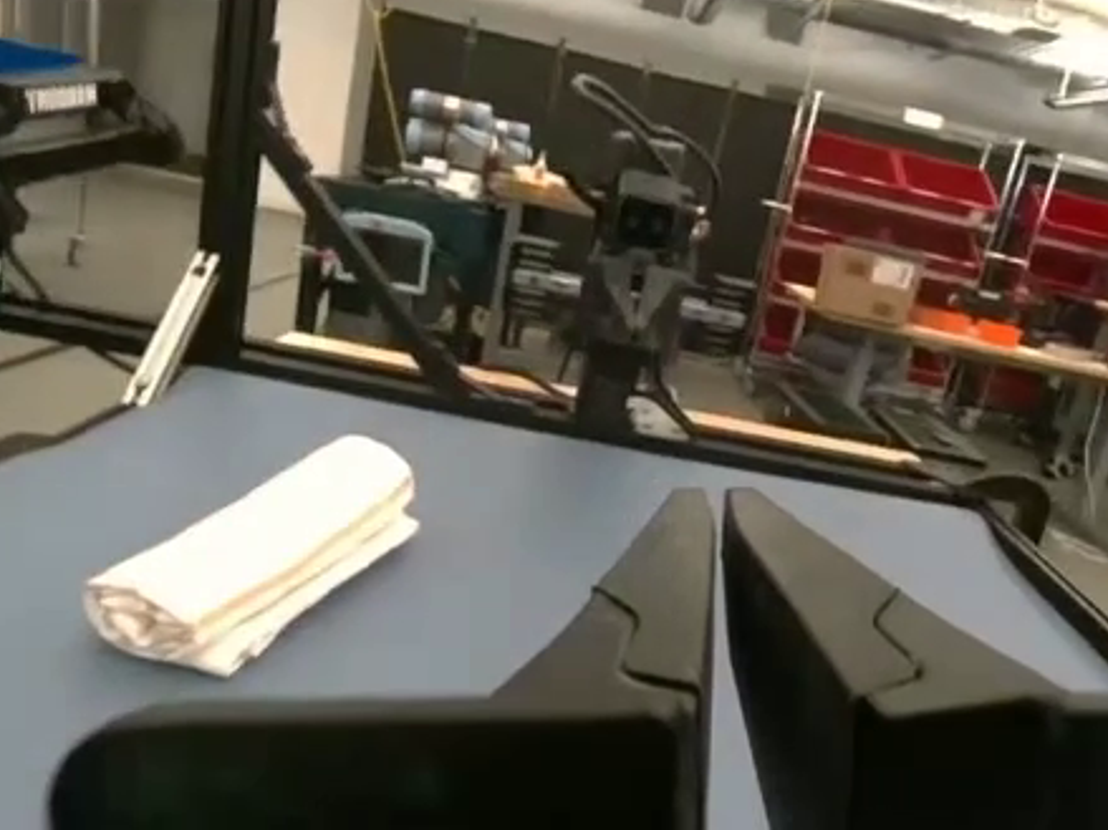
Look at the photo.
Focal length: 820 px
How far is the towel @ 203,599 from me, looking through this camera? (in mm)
367mm
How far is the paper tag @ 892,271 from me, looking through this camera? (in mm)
2674mm
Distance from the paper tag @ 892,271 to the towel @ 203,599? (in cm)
256.9cm
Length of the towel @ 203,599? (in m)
0.179m
